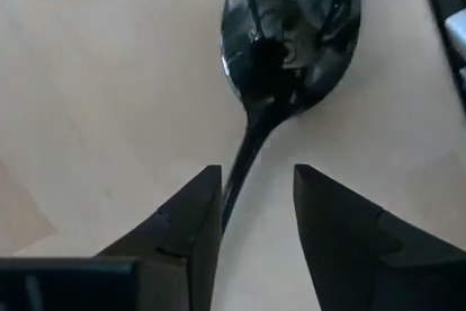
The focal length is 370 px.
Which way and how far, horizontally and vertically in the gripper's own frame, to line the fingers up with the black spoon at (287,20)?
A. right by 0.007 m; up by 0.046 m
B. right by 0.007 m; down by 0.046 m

A.

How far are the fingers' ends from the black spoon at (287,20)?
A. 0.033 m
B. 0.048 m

B.

